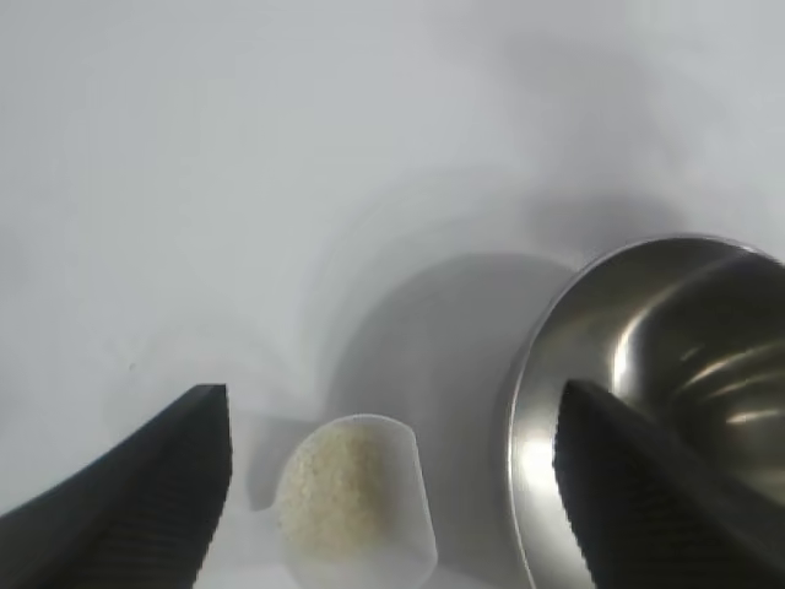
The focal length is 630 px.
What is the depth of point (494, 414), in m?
0.363
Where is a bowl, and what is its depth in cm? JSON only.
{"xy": [671, 322], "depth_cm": 37.5}
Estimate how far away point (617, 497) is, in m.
0.097
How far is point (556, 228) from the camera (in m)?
0.403
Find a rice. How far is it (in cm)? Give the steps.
Position in the image: (331, 491)
Endpoints: (331, 426), (331, 558)
Apparent span = 558 − 426 = 132 px
Physical span ≈ 6.2 cm
Depth = focal length × physical span / apparent span = 630 × 6.2 / 132 = 29.6 cm
